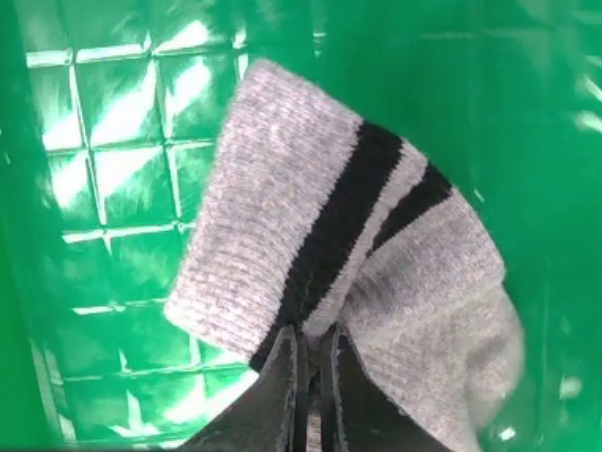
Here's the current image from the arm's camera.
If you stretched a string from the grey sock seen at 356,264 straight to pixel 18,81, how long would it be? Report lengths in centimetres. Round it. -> 13 centimetres
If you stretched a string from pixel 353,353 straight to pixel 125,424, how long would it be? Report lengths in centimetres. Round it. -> 14 centimetres
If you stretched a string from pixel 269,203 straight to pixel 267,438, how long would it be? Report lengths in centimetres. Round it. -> 7 centimetres
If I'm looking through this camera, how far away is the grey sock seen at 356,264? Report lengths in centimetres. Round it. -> 14 centimetres.
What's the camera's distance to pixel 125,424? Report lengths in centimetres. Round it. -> 23 centimetres or so.
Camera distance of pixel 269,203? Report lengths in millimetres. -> It's about 142 millimetres away.
